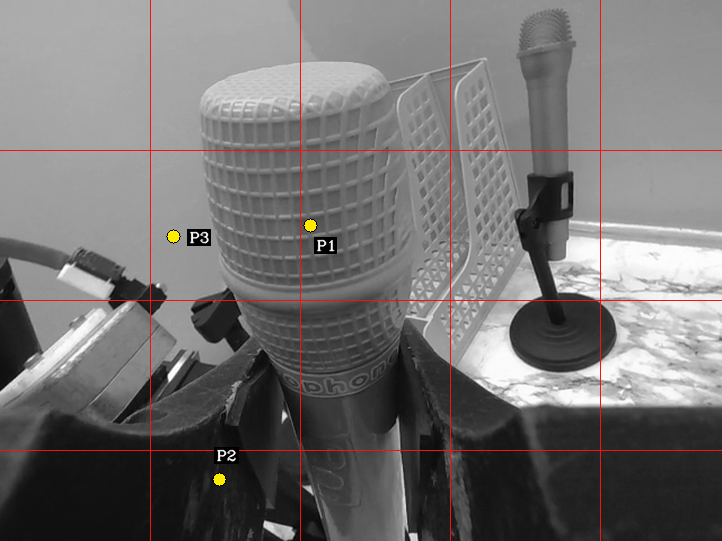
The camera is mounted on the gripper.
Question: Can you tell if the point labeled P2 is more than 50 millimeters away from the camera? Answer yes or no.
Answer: Yes.

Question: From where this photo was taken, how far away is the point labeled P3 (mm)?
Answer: 671

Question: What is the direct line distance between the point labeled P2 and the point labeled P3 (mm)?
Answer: 667

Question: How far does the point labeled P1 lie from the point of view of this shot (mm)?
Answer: 78

